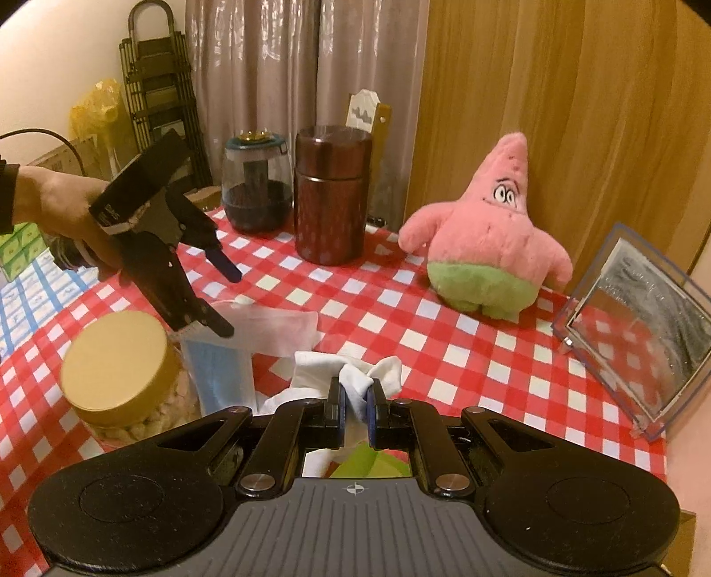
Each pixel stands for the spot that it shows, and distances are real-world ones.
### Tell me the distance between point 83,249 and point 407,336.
37.2 centimetres

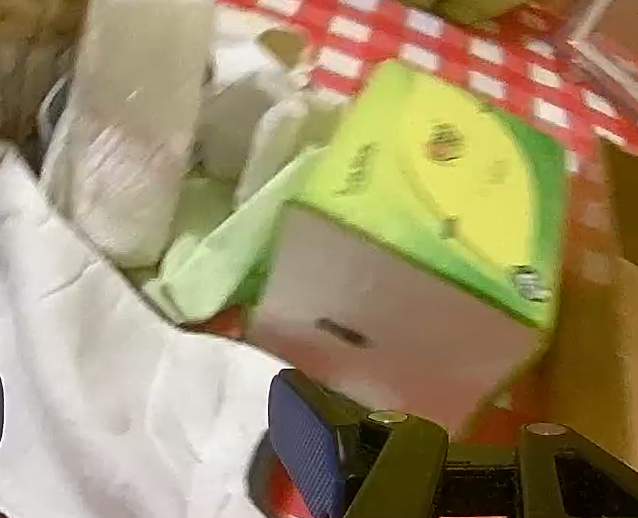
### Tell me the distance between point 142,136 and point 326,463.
18.1 centimetres

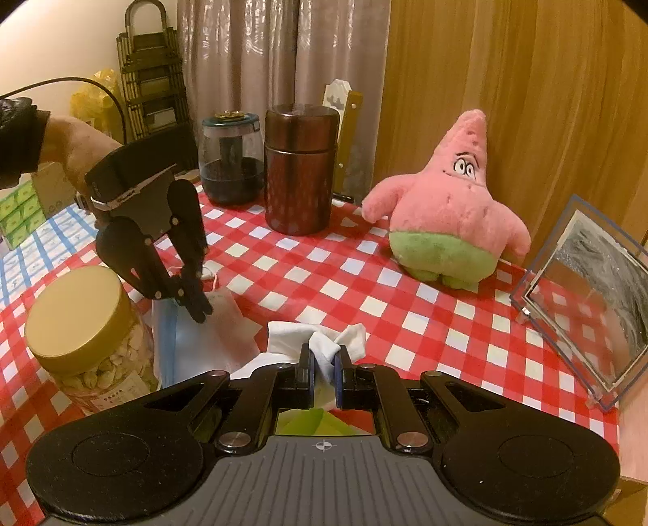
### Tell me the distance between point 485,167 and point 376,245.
20.7 centimetres

